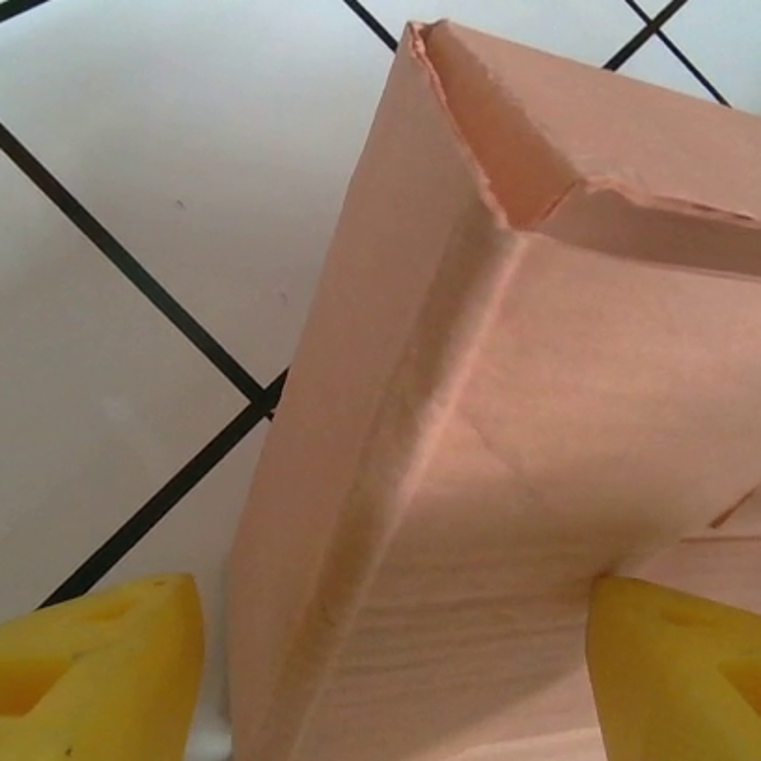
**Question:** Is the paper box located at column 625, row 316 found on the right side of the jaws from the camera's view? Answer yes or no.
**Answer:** yes

